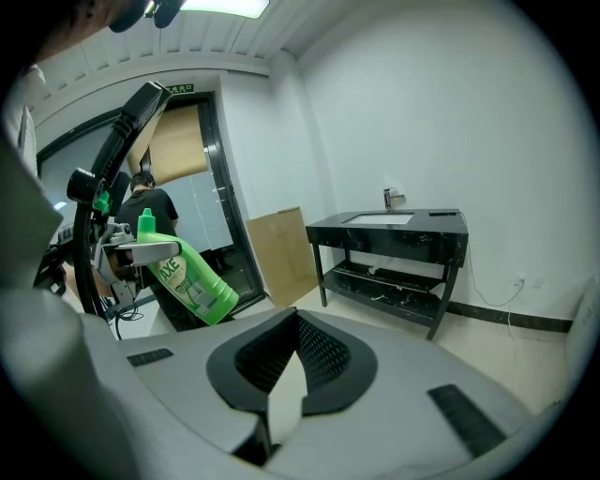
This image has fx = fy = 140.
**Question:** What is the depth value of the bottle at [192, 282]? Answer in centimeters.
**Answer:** It's roughly 19.2 cm from the lens.

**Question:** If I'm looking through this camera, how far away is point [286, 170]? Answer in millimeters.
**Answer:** Maybe 1335 mm.

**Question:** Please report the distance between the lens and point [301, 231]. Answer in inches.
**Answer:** Point [301, 231] sits about 58.1 in away.

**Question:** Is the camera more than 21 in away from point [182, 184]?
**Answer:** Yep

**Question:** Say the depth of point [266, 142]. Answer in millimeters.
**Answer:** Approximately 1179 mm.

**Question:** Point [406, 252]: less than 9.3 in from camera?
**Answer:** Nope

